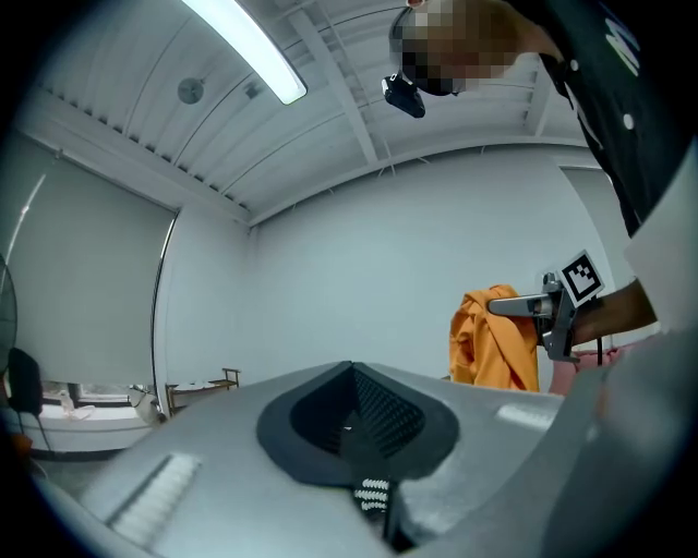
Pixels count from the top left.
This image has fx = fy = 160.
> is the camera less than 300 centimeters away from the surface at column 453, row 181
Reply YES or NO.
YES
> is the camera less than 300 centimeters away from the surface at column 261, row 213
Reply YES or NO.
YES
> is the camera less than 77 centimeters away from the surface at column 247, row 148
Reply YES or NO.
NO
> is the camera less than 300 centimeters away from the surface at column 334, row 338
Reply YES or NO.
YES
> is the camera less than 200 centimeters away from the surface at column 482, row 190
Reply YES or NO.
YES
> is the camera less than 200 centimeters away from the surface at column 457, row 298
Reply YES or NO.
YES
